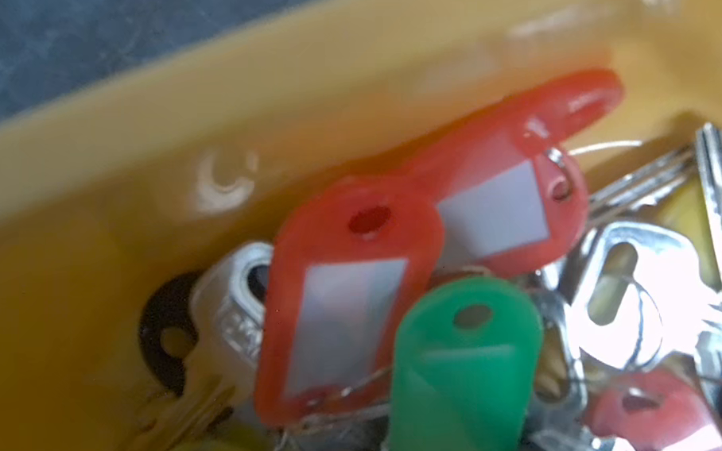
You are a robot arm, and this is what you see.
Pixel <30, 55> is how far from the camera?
108 mm.
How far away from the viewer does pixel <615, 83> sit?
79 mm.
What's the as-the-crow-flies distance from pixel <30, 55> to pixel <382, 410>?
89 mm.
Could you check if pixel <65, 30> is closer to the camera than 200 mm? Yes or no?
Yes.
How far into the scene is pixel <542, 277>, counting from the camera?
90 mm.
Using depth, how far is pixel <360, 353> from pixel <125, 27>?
72 mm.
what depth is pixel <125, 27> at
105 mm.
